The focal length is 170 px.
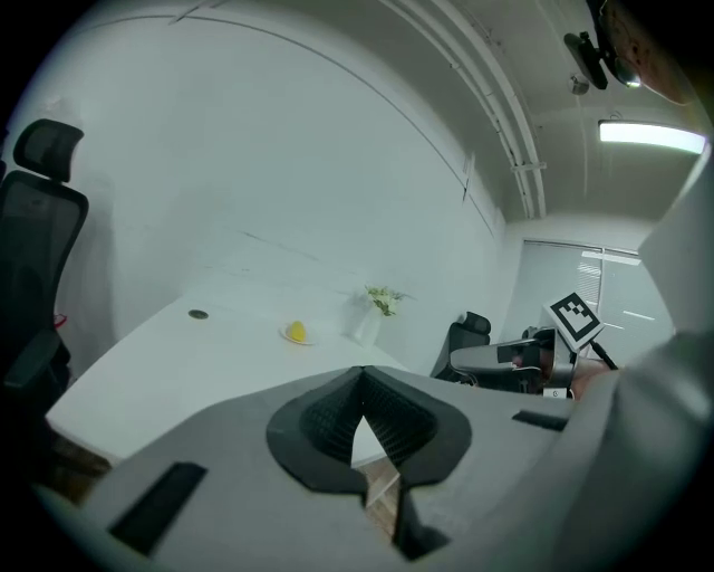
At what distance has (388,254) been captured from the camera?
0.975 metres

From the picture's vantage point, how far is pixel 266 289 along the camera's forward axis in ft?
2.221

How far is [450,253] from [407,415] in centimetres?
148.7

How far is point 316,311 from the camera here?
2.659 feet

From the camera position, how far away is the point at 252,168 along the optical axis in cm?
55.0

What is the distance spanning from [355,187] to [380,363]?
0.853 m

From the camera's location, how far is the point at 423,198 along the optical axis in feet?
3.446

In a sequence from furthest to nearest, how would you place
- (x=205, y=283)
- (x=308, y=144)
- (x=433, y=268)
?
(x=433, y=268) → (x=308, y=144) → (x=205, y=283)

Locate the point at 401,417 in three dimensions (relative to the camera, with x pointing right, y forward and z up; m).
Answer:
(0.021, 0.071, -0.067)

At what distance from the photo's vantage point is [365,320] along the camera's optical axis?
97.0 cm

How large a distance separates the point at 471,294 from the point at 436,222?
3.313 ft

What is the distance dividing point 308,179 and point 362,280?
572mm

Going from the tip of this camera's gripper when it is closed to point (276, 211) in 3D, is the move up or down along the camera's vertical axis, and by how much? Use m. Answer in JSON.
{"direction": "up", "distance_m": 0.364}

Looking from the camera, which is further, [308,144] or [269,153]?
[308,144]

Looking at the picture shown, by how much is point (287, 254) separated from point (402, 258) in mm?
678

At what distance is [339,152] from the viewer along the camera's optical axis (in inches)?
28.20

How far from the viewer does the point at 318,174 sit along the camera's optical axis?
0.694m

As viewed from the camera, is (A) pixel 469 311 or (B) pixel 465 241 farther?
(A) pixel 469 311

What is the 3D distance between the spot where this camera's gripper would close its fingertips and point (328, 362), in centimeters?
48.5

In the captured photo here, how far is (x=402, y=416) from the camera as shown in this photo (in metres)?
0.070

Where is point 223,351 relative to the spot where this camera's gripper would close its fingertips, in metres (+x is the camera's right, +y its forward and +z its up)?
(-0.359, 0.243, -0.120)

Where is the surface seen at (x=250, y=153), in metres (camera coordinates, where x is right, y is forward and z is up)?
(-0.455, 0.528, 0.553)

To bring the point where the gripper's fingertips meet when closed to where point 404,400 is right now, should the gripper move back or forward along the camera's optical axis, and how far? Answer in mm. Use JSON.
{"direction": "back", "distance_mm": 40}

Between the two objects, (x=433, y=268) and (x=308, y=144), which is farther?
(x=433, y=268)

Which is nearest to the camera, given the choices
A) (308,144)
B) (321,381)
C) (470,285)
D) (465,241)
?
(321,381)

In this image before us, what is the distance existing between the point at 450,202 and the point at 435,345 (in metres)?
1.272

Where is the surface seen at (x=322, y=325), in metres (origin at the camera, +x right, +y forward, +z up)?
(-0.183, 0.840, -0.209)
